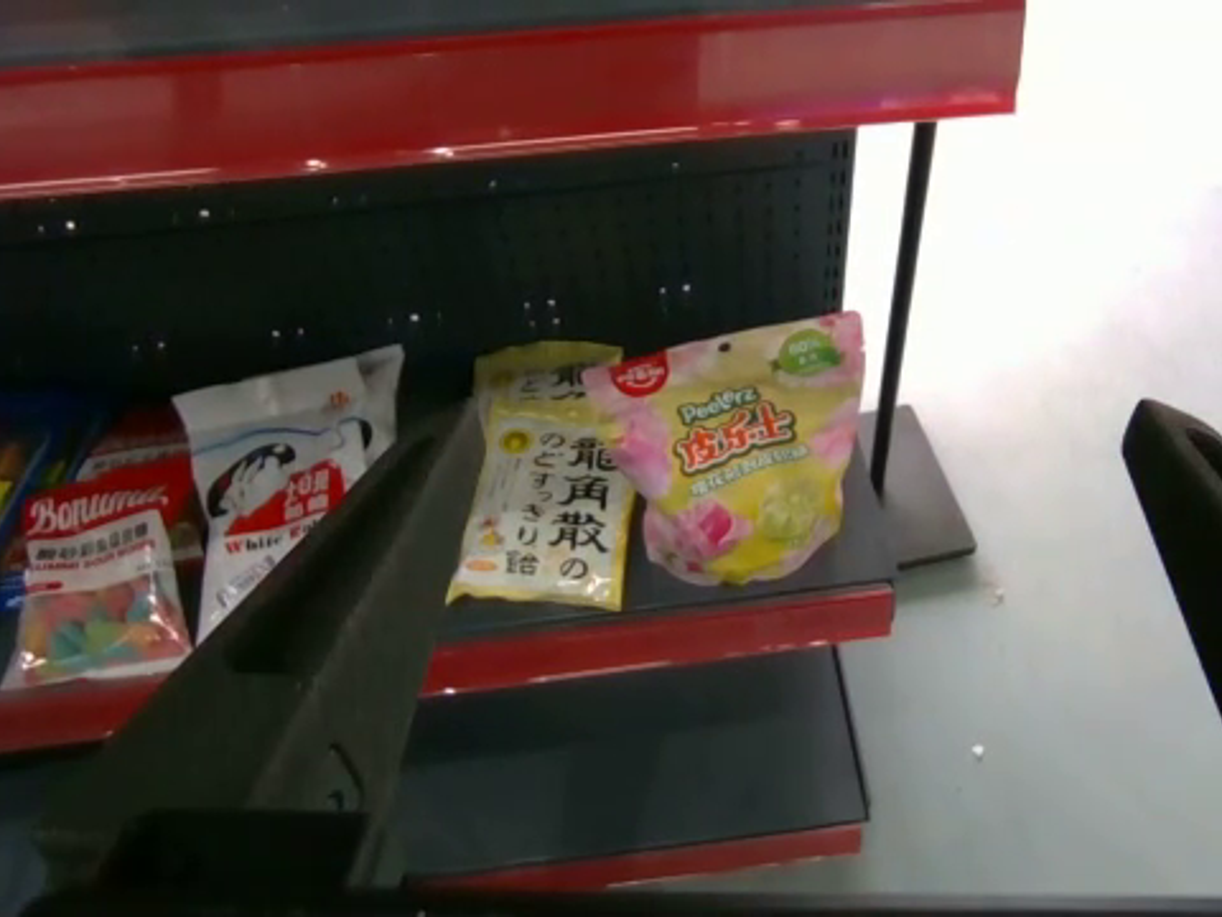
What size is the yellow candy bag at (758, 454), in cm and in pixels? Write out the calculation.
Actual span ≈ 15.3 cm
Opposite edges: (634, 483), (857, 432)
Span in the image = sqrt((857 - 634)^2 + (483 - 432)^2) = 229 px
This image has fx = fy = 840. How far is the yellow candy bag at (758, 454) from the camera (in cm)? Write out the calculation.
Distance from the camera = focal length * actual span / span in the image = 840 * 15.3 / 229 = 56.1 cm
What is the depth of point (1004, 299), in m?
1.545
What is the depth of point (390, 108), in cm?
28.1
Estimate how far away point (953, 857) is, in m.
1.012
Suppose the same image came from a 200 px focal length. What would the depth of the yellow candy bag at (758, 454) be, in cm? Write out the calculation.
Distance from the camera = focal length * actual span / span in the image = 200 * 15.3 / 229 = 13.4 cm
